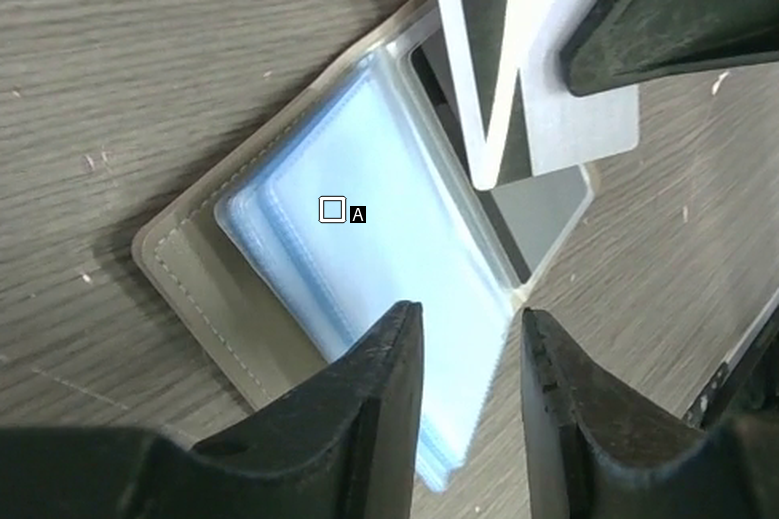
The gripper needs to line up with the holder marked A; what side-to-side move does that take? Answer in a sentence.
I'd say 1.2 in left.
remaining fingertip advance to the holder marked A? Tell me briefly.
1.0 in along the approach axis.
